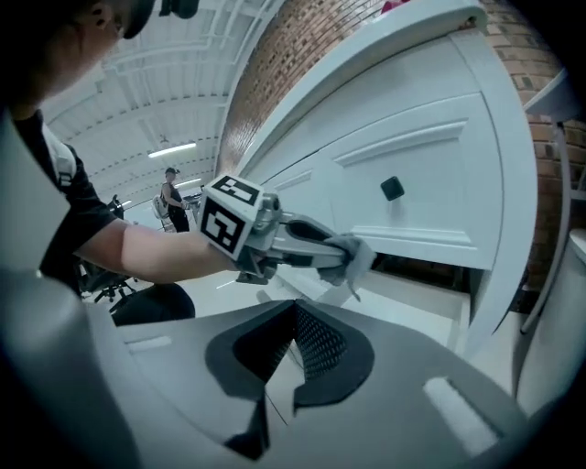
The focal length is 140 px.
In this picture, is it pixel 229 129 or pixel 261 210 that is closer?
pixel 261 210

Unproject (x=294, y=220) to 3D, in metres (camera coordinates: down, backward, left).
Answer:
(-0.020, -0.204, 0.002)

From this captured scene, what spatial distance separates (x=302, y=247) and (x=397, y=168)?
0.182 meters

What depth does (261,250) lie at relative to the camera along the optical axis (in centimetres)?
14.9

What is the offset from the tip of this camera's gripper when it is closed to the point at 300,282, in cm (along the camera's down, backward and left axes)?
(16.1, -48.3, -2.9)

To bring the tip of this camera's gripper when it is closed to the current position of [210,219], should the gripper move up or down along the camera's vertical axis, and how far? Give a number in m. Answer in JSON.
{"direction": "up", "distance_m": 0.069}

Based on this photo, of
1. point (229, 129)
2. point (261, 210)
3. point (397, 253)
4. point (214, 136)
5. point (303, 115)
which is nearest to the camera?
point (261, 210)

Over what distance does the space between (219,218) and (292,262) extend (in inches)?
3.90

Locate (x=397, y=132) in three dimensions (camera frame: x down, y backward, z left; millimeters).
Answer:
(-142, -142, -142)

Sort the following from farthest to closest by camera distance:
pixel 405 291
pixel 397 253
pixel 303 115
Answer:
pixel 303 115, pixel 405 291, pixel 397 253

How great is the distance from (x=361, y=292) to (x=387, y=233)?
0.604 feet

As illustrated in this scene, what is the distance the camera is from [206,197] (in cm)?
12.3

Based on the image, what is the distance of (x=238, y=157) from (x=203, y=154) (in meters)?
2.640

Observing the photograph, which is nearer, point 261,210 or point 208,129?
point 261,210

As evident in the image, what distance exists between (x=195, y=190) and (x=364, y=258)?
5.782 metres

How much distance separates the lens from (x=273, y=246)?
157mm

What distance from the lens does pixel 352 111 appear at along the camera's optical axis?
180 mm

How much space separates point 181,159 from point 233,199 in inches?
199.97

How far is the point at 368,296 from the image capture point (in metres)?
0.300

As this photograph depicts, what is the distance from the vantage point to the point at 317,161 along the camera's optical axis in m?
0.285

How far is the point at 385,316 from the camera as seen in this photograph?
23.4cm

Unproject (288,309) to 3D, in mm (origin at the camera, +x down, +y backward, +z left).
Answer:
(56, -96, 5)

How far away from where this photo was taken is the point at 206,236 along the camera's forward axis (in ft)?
0.490

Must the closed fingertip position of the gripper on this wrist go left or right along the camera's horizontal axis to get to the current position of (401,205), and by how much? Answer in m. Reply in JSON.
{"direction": "right", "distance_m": 0.170}

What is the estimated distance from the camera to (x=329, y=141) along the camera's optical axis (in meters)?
0.241

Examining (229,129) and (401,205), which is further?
(229,129)

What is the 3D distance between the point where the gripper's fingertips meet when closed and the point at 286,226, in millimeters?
102
